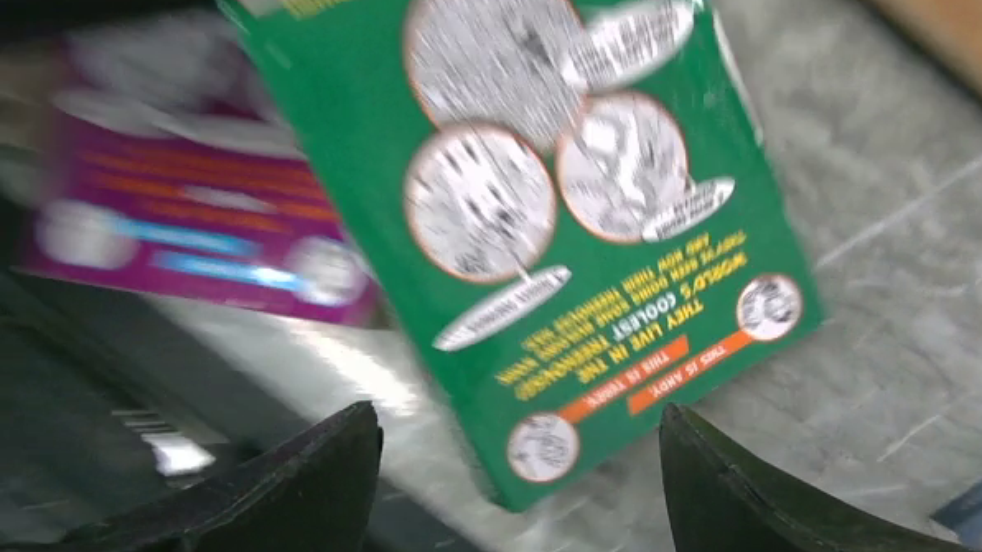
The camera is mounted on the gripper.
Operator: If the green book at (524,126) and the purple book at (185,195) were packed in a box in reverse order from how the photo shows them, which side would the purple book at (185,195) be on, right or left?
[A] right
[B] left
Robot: [A] right
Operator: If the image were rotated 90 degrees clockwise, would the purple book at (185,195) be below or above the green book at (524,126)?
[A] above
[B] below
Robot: [A] above
